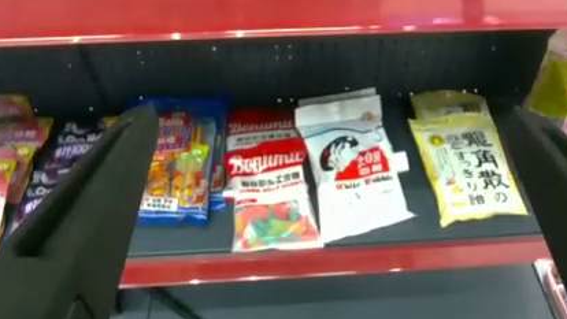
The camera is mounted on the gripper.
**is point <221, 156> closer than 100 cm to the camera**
Yes

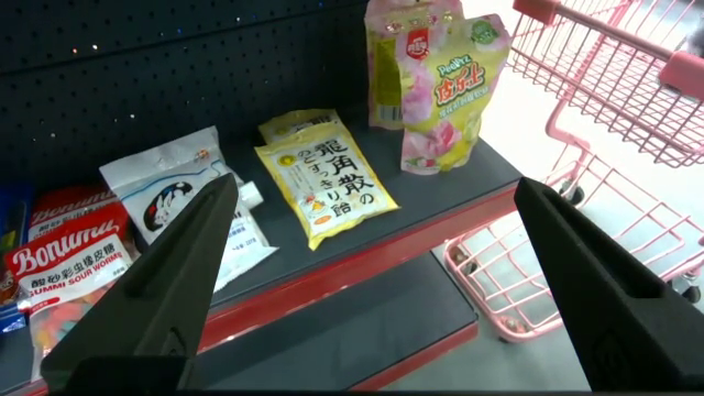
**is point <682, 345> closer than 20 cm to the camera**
Yes

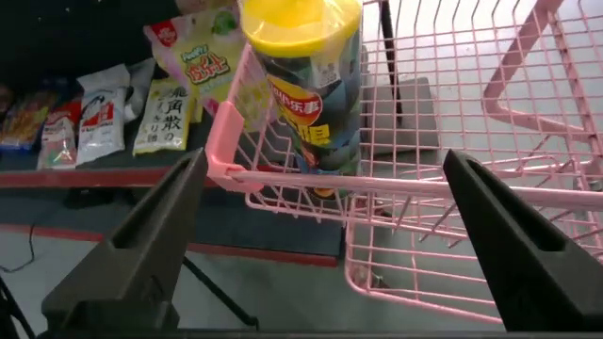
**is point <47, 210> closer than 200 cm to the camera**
Yes

